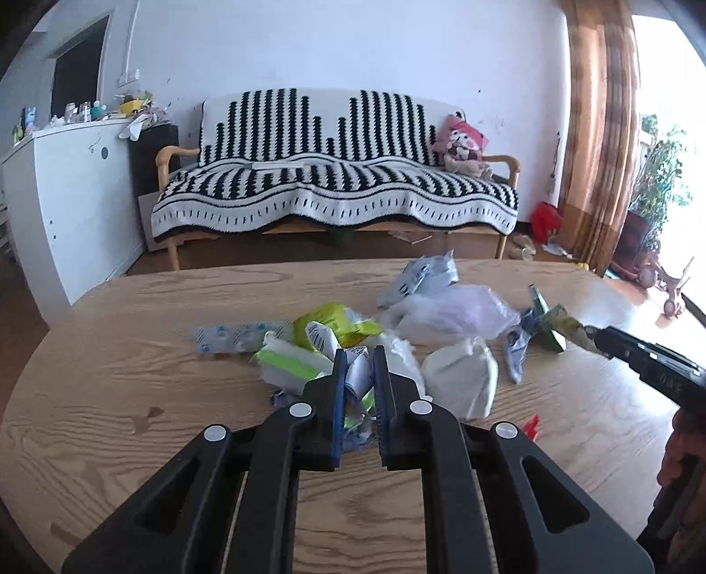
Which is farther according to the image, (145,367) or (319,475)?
(145,367)

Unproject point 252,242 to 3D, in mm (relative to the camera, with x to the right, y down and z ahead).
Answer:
(-601, -268, 1569)

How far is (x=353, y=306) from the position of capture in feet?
1.18

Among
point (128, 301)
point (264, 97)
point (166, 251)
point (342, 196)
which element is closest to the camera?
point (128, 301)

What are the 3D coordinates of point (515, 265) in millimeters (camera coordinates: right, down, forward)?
(334, -44, 499)

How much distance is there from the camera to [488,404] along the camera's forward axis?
0.669ft

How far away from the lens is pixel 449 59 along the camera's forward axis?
133.4 centimetres

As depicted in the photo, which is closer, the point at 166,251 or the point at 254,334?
the point at 254,334

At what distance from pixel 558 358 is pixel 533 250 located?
1855mm

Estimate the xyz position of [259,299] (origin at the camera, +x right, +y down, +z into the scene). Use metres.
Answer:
(-0.127, 0.017, 0.360)

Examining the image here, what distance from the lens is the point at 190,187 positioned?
89.4 centimetres

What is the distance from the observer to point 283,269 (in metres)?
0.43

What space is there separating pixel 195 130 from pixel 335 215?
1.20m

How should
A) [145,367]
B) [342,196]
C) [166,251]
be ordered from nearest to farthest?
1. [145,367]
2. [342,196]
3. [166,251]

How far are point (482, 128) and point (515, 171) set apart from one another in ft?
2.55

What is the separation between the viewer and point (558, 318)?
0.20 metres

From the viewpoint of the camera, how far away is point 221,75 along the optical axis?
117.2cm

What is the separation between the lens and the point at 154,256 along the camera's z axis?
4.606 feet

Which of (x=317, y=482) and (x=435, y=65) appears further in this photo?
(x=435, y=65)

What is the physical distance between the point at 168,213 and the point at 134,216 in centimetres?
70.5

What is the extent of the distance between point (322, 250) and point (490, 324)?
1322mm

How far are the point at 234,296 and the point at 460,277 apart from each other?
14.03 inches

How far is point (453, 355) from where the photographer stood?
8.73 inches
